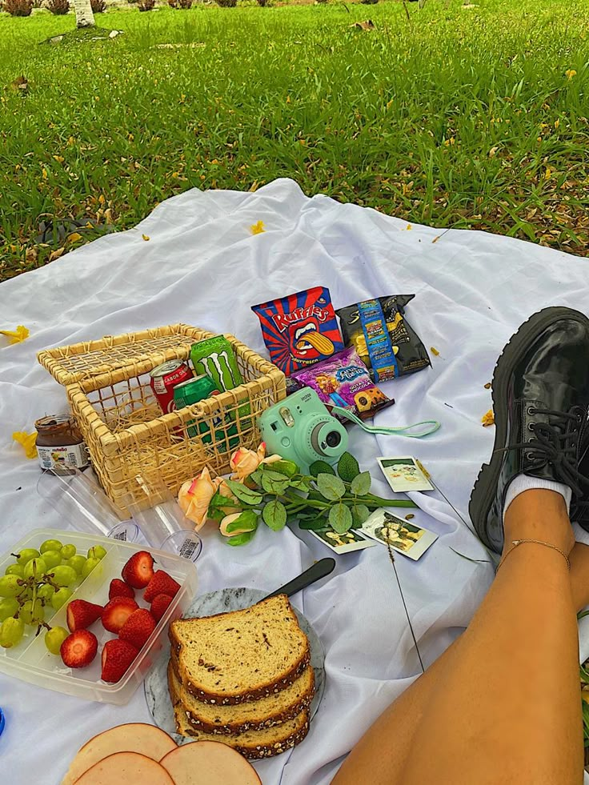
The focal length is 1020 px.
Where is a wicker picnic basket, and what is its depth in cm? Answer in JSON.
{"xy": [141, 418], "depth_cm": 132.8}
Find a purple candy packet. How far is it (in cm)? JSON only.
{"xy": [344, 384], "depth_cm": 135.9}
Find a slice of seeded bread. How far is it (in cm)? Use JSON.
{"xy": [245, 709], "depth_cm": 95.4}
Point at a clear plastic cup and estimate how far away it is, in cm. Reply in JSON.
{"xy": [85, 504], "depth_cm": 122.9}
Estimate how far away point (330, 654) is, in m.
1.03
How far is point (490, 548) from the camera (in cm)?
111.0
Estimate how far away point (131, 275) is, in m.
1.63
